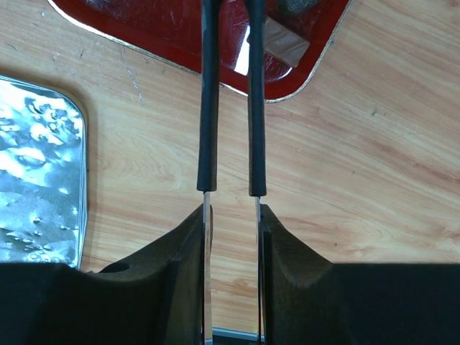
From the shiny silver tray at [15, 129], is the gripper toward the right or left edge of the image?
Right.
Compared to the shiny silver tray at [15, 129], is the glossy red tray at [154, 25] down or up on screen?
Up.
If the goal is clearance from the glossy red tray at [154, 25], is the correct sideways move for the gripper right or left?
Right.
